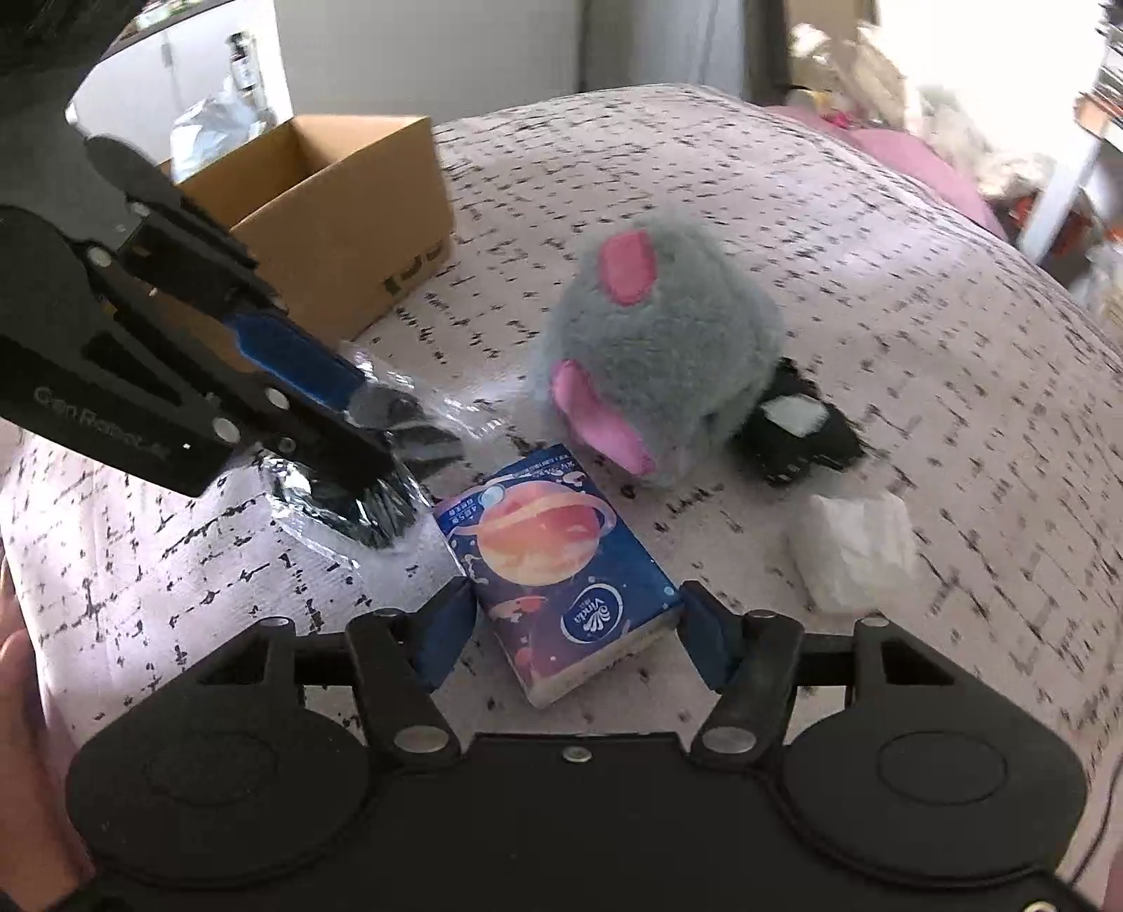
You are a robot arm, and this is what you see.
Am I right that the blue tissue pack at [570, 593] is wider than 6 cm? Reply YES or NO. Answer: NO
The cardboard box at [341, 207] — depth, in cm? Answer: 21.6 cm
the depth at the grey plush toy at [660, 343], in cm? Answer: 15.1 cm
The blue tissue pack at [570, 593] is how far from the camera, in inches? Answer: 5.1 in
